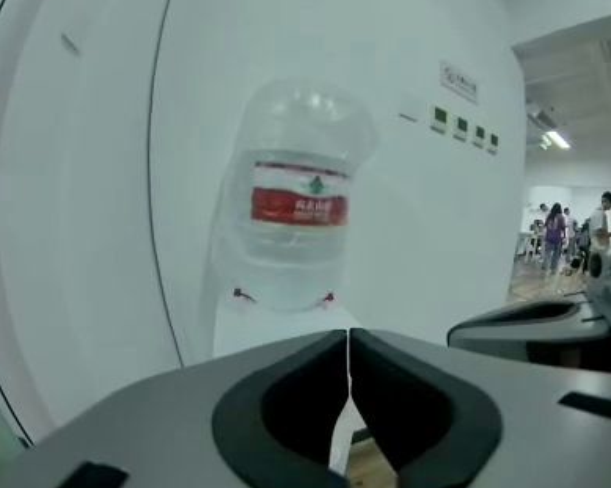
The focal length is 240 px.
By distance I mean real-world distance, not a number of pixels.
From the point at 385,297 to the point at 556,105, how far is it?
516.1 cm

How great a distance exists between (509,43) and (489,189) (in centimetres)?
96.6

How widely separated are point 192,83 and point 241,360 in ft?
2.10

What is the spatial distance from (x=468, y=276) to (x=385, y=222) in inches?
22.57

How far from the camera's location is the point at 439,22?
2.050 feet

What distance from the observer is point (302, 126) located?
37.1 cm

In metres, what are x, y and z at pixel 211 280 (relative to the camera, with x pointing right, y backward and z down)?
(-0.242, -0.606, 0.094)

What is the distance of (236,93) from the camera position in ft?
1.72

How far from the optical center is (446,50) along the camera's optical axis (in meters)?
0.66

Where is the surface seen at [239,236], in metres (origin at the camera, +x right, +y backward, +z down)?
(-0.116, -0.420, -0.013)

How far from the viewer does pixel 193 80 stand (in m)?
0.49

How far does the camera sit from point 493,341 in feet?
0.34

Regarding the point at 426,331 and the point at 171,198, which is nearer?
the point at 171,198

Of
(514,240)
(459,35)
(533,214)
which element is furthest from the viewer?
(533,214)

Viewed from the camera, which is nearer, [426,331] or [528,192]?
[426,331]

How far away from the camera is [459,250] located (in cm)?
86.7

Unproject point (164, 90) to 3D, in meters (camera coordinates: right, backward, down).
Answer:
(-0.354, -0.475, -0.355)

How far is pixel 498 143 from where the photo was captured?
842 millimetres

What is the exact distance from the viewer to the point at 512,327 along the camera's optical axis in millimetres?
103

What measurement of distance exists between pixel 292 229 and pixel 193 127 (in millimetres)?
374

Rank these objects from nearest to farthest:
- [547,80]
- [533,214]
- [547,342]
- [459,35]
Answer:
[547,342], [459,35], [547,80], [533,214]

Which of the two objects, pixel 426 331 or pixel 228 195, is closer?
pixel 228 195

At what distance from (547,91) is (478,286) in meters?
4.22
